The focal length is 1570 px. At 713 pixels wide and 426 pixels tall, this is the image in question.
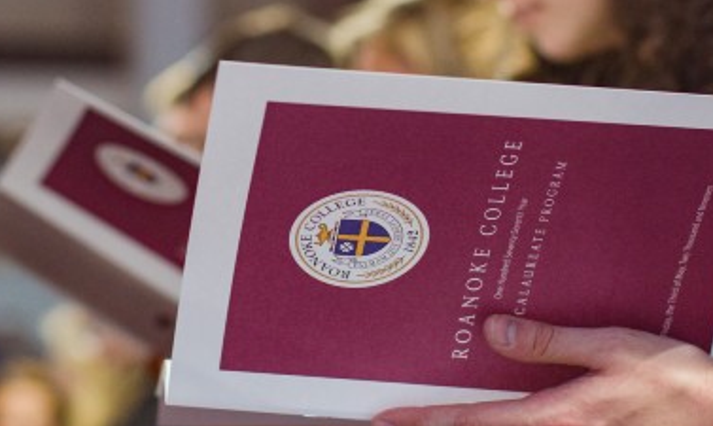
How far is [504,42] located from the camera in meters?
2.48

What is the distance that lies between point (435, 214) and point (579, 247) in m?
0.13

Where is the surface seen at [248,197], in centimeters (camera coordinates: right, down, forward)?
(-8, -1, 123)

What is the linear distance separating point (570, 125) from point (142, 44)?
506 inches

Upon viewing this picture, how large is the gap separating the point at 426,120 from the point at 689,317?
1.00 feet

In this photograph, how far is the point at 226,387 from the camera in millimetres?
1304

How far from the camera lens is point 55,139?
1904mm

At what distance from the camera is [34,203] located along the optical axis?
2.01 m

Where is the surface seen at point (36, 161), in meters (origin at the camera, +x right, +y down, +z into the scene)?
(-0.40, -0.06, 1.96)

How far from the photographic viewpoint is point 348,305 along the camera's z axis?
1.28 m

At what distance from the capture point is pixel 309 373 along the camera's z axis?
1317mm

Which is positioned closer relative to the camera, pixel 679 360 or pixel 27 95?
pixel 679 360

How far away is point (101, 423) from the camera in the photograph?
417 centimetres

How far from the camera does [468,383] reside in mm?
1348

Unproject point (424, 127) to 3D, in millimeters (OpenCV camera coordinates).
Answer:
(53, -66, 1217)

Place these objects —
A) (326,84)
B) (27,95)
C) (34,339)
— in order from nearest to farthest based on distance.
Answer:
(326,84)
(34,339)
(27,95)

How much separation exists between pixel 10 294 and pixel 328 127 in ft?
47.2

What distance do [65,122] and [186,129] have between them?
3.93 feet

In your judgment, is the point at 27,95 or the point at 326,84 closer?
the point at 326,84

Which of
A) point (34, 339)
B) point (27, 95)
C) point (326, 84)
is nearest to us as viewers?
point (326, 84)

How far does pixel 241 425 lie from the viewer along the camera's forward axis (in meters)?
1.74

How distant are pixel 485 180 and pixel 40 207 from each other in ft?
3.06
